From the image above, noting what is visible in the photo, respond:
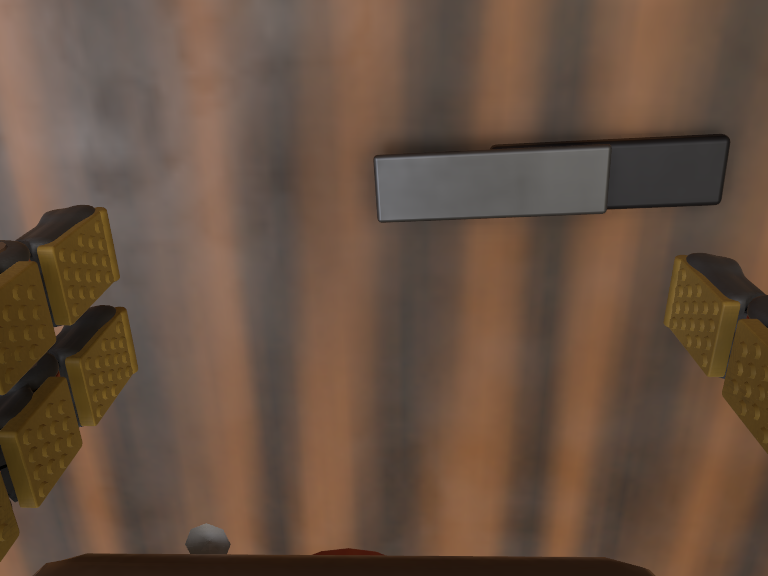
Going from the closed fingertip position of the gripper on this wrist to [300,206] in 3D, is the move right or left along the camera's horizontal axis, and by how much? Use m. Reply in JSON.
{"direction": "left", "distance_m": 0.030}

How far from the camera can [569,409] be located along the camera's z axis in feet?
0.844

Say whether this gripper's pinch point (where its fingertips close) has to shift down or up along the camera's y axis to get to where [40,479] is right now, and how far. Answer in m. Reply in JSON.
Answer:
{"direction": "down", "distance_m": 0.037}

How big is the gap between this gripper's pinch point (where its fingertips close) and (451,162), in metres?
0.059

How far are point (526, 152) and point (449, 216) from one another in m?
0.030

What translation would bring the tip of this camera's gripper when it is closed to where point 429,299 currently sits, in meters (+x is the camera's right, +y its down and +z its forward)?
(0.014, 0.004, 0.072)

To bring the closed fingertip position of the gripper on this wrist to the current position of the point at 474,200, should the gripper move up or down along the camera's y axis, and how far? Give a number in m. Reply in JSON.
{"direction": "up", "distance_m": 0.027}

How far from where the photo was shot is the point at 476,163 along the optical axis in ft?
0.688

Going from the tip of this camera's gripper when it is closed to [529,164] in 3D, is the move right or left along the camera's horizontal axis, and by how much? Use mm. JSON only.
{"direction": "right", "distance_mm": 42}

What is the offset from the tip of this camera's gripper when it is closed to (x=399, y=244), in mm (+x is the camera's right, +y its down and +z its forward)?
(3, -15, 64)

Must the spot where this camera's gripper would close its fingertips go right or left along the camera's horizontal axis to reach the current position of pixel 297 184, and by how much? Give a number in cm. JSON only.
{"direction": "left", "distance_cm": 3.0}

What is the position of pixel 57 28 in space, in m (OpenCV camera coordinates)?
(-0.099, -0.078, 0.208)

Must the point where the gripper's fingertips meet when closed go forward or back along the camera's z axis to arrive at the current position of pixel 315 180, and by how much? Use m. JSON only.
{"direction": "forward", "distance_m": 0.056}

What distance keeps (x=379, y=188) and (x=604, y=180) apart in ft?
0.225

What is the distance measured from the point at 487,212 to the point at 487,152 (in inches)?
0.75

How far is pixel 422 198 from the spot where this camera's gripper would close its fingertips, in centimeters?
5.5

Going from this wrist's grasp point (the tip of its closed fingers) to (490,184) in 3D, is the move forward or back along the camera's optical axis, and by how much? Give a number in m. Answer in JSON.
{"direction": "forward", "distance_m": 0.043}

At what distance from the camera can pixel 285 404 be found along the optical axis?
263mm

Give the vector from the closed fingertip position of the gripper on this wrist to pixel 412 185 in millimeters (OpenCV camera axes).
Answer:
(7, -32, 45)

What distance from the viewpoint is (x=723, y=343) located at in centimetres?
14.3
